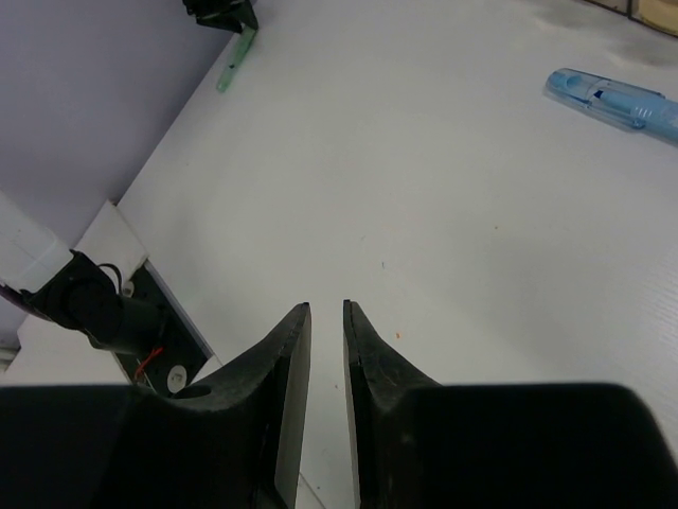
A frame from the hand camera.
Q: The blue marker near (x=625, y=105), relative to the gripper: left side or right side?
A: right
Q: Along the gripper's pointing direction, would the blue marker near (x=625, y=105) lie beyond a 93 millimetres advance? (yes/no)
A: yes
